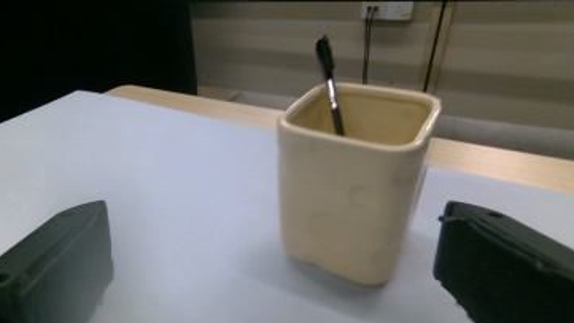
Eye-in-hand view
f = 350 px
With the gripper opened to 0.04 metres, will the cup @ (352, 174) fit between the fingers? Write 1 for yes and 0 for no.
0
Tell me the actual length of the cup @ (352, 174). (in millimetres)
126 millimetres or so.
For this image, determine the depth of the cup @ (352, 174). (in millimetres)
Close to 183 millimetres.
